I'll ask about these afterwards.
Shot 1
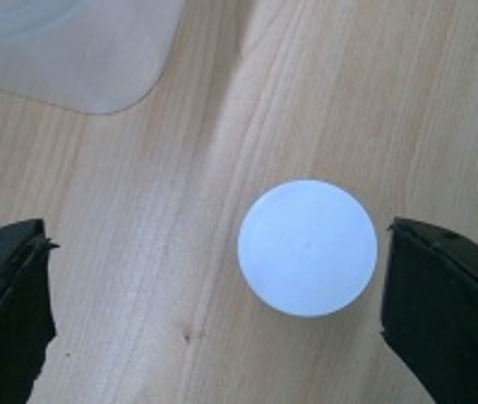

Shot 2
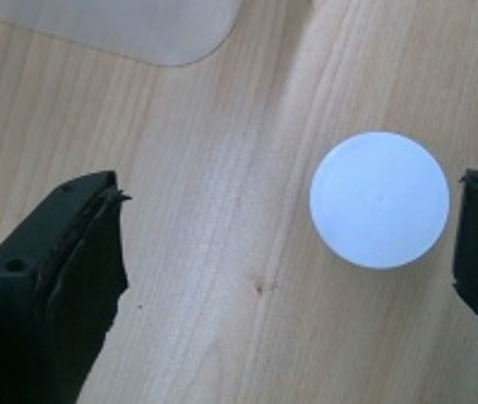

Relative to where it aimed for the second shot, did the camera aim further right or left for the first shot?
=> right
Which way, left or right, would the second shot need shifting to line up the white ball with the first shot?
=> left
